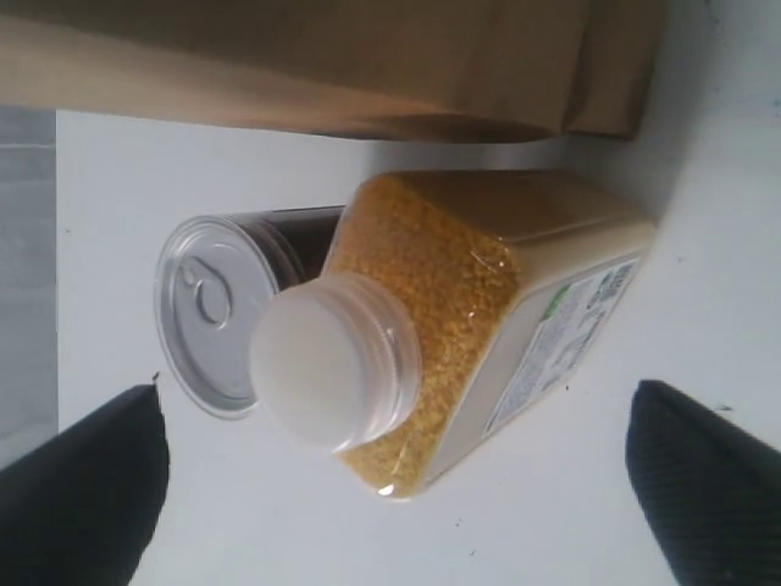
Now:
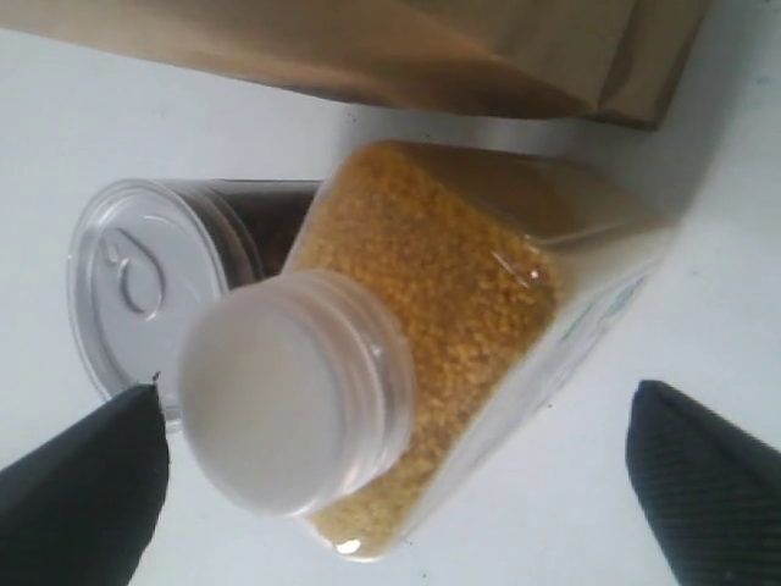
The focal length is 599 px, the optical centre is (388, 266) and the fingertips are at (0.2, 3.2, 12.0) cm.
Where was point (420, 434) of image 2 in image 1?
[431, 393]
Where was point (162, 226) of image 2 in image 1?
[228, 252]
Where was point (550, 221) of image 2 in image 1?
[521, 223]
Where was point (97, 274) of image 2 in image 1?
[177, 294]
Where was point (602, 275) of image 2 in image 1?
[565, 264]
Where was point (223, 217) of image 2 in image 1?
[274, 241]
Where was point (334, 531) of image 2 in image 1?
[375, 478]
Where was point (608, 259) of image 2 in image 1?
[572, 251]
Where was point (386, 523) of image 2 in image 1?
[412, 466]
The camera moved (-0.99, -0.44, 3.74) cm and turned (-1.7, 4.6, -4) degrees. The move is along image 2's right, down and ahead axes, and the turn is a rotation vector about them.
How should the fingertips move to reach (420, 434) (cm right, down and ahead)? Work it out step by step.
In image 1: (431, 393)
Lens distortion: small
With the camera's turn undone = (431, 393) rotated by (1.7, -4.6, 4) degrees = (374, 375)
Parallax in y = 375 − 434 = -59 px
Pixels from centre = 375 − 266 = 109 px
Depth = (focal length × move down − pixels from centre × move ahead) / parallax = (599 × (-0.44) − 109 × 3.74) / (-59) = (-263.56 − 407.66) / (-59) = -671.22 / (-59) = 11.4 cm
Right of the camera = (x − centre x) × depth / focal length = (420 − 388) × 11.4 / 599 = 0.6 cm
Down from the camera = (y − centre y) × depth / focal length = (434 − 266) × 11.4 / 599 = 3.2 cm
From the fingertips = (right, down, depth) − fingertips = (0.6, 3.2, 11.4) − (0.2, 3.2, 12.0) = (0.4, 0.0, -0.6) cm
Between the fingers? yes
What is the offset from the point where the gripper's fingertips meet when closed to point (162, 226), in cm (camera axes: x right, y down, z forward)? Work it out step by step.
In image 1: (228, 252)
Lens distortion: small, but the point shifts too little to triangulate reliably
Estimated depth ≈ 16.9 cm
Right of the camera = (x − centre x) × depth / focal length = (162 − 388) × 16.9 / 599 = -6.4 cm
Down from the camera = (y − centre y) × depth / focal length = (226 − 266) × 16.9 / 599 = -1.1 cm
From the fingertips = (right, down, depth) − fingertips = (-6.4, -1.1, 16.9) − (0.2, 3.2, 12.0) = (-6.6, -4.3, 4.9) cm
Between the fingers? no
